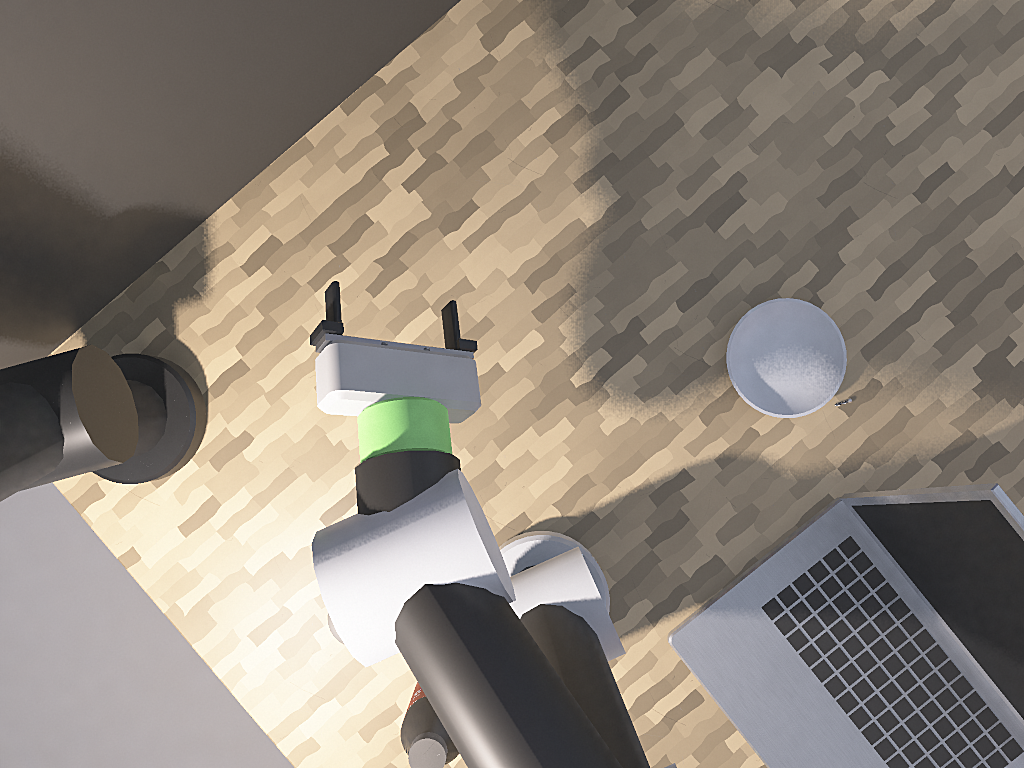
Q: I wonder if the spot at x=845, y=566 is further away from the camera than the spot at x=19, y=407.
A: Yes.
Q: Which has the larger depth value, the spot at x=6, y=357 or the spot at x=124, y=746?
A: Out of the spot at x=6, y=357 and the spot at x=124, y=746, the one further from the camera is the spot at x=124, y=746.
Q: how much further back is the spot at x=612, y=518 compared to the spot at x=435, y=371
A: Behind the spot at x=435, y=371, at a greater camera distance, sits the spot at x=612, y=518, by 211 mm.
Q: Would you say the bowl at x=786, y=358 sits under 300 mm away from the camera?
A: No.
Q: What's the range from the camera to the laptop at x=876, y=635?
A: The z-distance from the camera to the laptop at x=876, y=635 is 804 mm.
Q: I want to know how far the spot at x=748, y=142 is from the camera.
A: Looking through the camera, the spot at x=748, y=142 is about 832 mm away.
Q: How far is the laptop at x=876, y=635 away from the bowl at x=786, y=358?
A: The distance from the laptop at x=876, y=635 to the bowl at x=786, y=358 is 280 mm.
